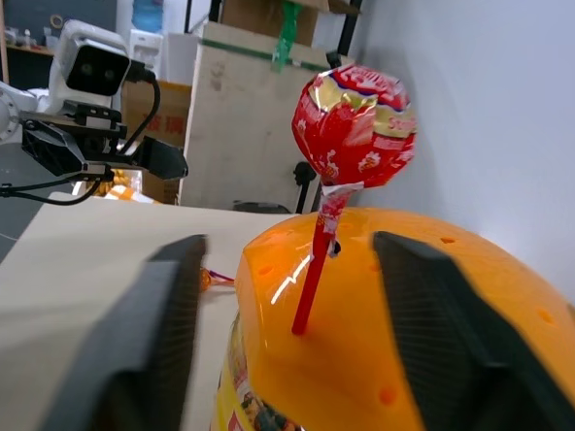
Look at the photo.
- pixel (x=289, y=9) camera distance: 36.7in
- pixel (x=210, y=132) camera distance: 41.4in
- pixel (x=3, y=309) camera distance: 15.3in
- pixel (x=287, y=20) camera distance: 37.2in
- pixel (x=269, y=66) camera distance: 39.6in
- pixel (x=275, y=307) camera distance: 5.1in
